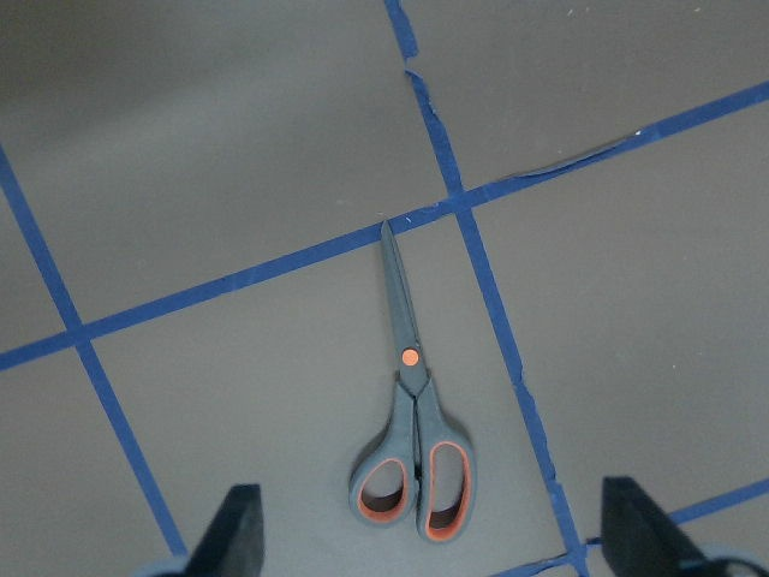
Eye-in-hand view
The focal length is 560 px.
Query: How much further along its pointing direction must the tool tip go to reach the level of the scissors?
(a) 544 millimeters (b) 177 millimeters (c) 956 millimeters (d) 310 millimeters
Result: b
